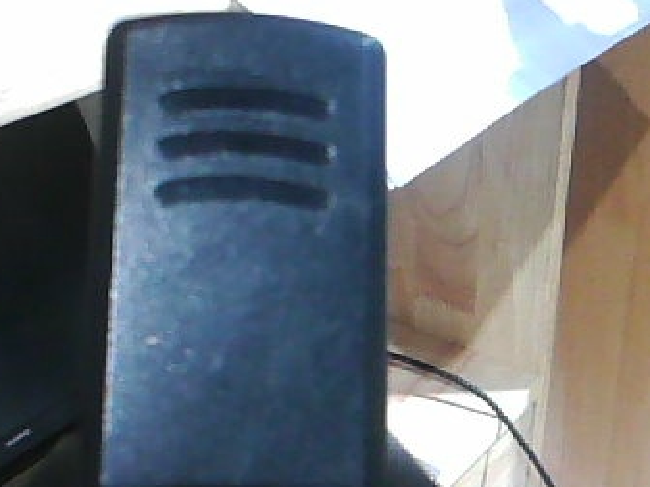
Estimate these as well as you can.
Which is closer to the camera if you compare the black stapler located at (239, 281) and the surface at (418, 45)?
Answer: The black stapler located at (239, 281) is nearer.
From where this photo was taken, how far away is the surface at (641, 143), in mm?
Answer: About 715 mm from the camera.
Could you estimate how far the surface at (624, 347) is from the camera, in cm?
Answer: Roughly 78.1 cm from the viewpoint.
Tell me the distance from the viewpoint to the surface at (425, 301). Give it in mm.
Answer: About 755 mm.
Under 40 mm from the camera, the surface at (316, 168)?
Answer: no
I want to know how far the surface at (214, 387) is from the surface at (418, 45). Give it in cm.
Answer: roughly 31.3 cm
